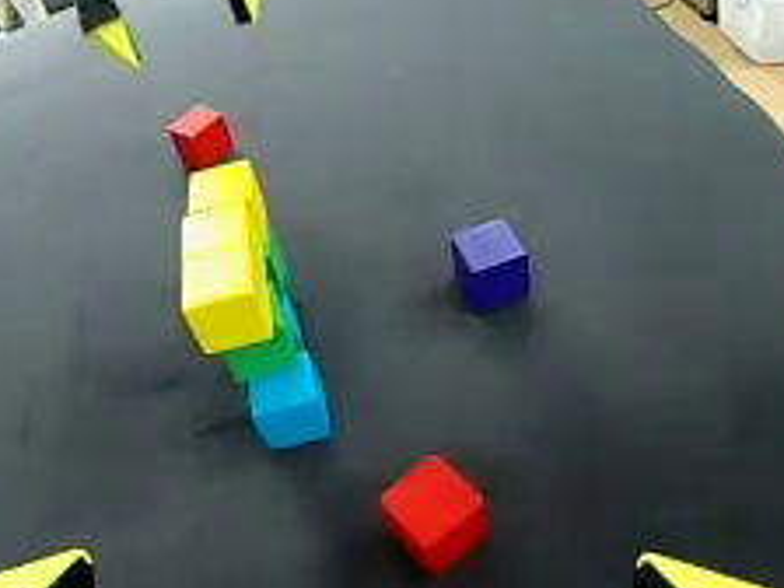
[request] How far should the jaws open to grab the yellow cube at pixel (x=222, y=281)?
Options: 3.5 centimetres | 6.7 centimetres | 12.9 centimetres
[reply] 3.5 centimetres
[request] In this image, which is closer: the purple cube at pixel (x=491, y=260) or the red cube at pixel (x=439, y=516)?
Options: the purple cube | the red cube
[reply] the red cube
